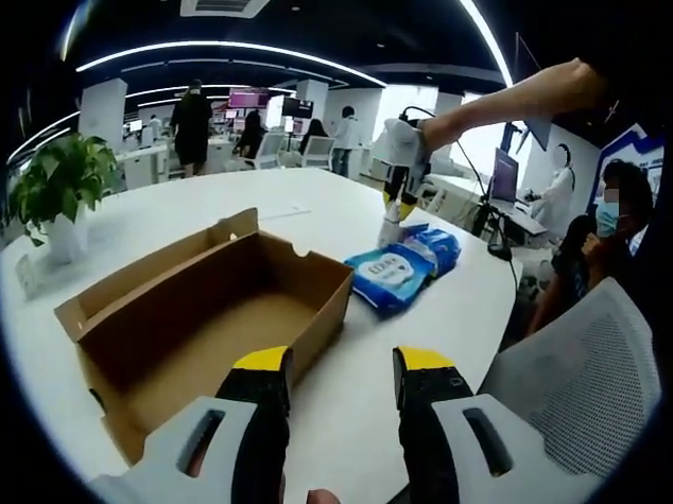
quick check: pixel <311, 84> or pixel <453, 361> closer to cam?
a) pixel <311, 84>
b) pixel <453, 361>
b
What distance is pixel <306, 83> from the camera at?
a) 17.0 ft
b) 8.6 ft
a
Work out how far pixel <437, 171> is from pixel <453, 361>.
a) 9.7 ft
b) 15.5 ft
b
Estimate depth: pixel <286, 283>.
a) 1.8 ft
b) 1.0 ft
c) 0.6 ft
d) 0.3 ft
b
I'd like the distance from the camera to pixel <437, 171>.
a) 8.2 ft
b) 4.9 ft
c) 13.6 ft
c
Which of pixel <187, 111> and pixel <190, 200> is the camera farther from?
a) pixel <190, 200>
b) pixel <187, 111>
b
